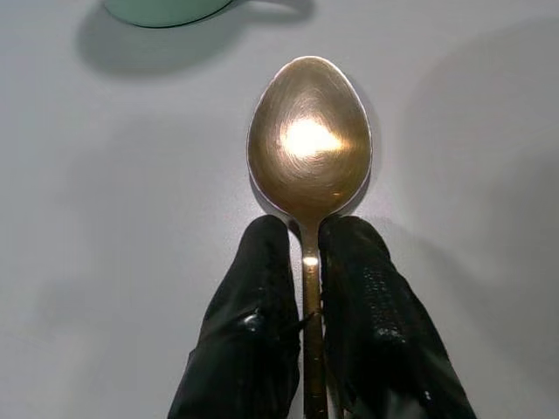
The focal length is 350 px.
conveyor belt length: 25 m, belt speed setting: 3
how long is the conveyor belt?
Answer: The conveyor belt is 25 m long.
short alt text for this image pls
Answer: Black gripper fingers at a metal spoon
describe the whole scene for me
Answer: A shiny brass-toned spoon lies on a plain pale grey surface, with two black gripper fingers over its handle. Part of a mint-green object with a curved edge shows at the top left. There are soft shadows on the surface.
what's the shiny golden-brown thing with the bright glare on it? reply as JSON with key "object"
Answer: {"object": "spoon"}
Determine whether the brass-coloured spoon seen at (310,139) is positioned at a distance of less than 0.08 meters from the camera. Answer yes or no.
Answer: No.
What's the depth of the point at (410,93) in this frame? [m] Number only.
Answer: 0.118
